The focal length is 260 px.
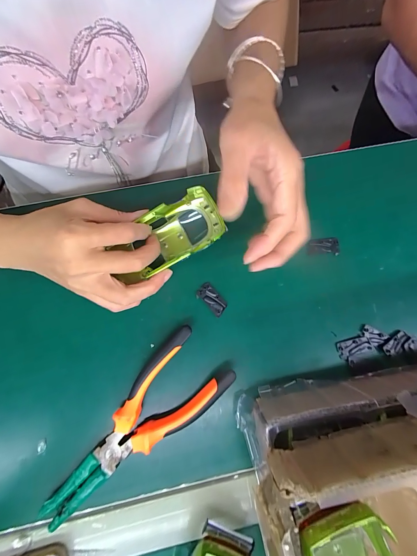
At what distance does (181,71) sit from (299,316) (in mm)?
263

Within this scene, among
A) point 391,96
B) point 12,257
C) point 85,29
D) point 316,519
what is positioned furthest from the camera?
point 391,96

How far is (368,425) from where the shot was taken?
0.196 m

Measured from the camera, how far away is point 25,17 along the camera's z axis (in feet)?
0.524

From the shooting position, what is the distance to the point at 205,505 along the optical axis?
235 millimetres

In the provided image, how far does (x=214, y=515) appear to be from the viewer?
23.2 cm

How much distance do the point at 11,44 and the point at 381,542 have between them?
0.391 metres

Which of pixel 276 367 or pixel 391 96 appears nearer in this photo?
pixel 276 367

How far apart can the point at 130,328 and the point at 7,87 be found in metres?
0.212

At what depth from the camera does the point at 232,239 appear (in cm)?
27.1

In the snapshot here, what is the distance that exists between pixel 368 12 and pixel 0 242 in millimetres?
1480

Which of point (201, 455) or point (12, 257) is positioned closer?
point (12, 257)

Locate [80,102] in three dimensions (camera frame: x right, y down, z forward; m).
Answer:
(-0.109, -0.149, 0.224)

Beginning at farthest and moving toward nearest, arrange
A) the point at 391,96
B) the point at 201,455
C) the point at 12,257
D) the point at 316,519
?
the point at 391,96 > the point at 201,455 > the point at 12,257 > the point at 316,519

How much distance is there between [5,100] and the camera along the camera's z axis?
19.6 cm

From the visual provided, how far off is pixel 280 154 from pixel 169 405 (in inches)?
9.31

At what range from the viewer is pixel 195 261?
0.892 ft

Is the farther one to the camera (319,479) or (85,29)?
(85,29)

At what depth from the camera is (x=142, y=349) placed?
260mm

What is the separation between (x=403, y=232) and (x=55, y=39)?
0.351m

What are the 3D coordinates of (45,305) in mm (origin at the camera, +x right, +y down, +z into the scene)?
(-166, 28, 266)

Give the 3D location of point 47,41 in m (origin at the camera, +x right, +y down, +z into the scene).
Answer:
(-0.107, -0.157, 0.174)

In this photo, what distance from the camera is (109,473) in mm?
225
